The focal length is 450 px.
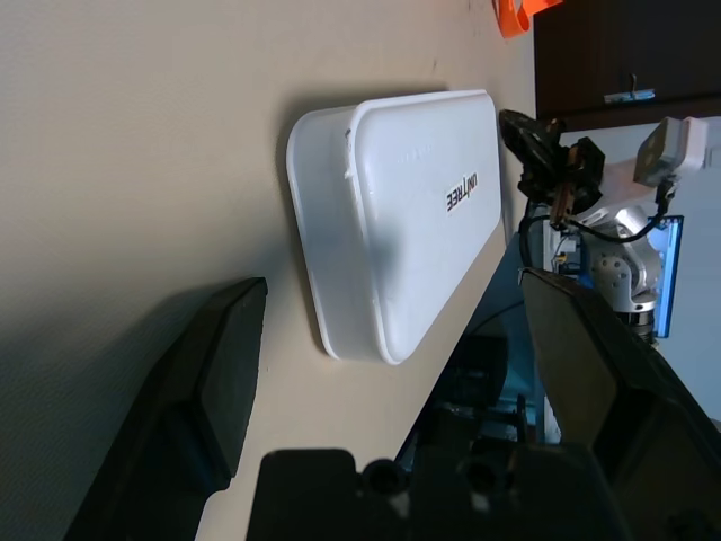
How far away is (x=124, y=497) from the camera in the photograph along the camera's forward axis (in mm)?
63

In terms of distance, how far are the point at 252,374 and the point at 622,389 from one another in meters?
0.079

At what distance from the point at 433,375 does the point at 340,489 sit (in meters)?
0.240

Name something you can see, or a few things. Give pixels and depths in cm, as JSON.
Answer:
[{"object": "case", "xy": [406, 215], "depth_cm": 15.8}]

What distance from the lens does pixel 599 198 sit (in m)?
0.450

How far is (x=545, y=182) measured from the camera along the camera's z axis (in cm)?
46.1

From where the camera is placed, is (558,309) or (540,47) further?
(540,47)

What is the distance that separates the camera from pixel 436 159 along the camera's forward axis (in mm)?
185

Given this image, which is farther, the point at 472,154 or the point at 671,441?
the point at 472,154

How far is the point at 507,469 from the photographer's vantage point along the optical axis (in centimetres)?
6.3

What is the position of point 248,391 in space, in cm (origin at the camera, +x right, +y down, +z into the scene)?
(-2.7, 2.8, 10.5)

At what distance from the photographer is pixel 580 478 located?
0.061 metres

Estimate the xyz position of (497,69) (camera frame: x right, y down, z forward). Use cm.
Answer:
(13.4, -20.3, 43.7)

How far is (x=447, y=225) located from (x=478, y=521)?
6.13 inches

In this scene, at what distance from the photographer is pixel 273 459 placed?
67 mm

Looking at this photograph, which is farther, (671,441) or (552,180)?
(552,180)

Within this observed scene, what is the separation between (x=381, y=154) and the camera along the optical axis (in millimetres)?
140

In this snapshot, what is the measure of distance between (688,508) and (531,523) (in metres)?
0.029
